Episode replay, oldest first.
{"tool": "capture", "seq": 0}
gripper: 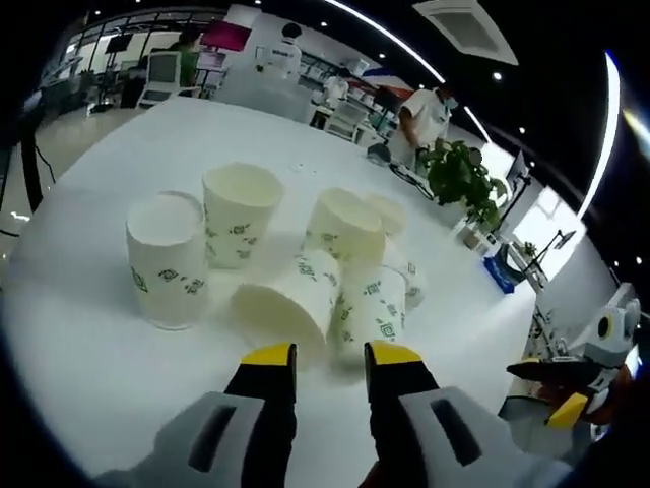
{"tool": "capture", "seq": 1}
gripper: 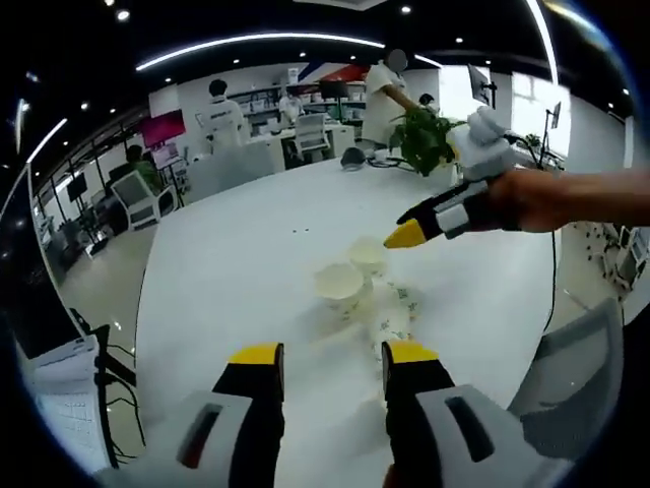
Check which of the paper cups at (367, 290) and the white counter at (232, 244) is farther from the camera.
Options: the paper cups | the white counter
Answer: the white counter
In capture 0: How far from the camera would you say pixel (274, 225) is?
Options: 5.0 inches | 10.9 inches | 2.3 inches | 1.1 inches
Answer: 10.9 inches
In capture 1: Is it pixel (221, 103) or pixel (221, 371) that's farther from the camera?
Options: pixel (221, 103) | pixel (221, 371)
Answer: pixel (221, 103)
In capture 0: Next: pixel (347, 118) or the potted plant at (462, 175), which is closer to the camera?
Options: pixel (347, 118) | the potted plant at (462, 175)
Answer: the potted plant at (462, 175)
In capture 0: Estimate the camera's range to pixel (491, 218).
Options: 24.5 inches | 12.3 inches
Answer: 24.5 inches
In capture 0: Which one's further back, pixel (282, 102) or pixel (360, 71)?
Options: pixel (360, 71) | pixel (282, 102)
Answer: pixel (360, 71)
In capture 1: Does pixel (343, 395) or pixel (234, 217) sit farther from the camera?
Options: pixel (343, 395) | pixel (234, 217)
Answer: pixel (234, 217)
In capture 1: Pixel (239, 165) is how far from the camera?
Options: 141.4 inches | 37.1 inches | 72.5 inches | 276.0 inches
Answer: 37.1 inches
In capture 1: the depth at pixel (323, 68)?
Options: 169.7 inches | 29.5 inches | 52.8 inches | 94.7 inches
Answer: 169.7 inches
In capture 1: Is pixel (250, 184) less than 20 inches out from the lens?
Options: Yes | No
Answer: No
